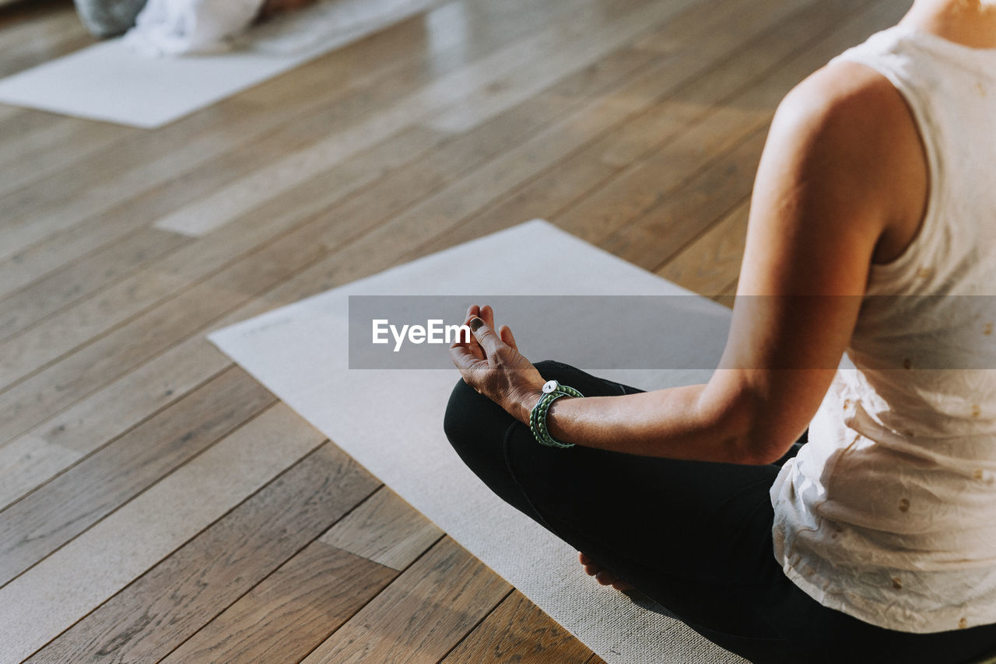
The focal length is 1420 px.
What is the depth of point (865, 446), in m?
1.265
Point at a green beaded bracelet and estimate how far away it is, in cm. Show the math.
Position in the image: (541, 410)
Edges: (541, 444), (555, 382)
Apparent size = √((555 - 541)² + (444 - 382)²) = 64 px
Actual size ≈ 6.5 cm
Depth = focal length × actual size / apparent size = 1420 × 6.5 / 64 = 144.2 cm
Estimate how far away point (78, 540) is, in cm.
183.8
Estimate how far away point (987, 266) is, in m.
1.147
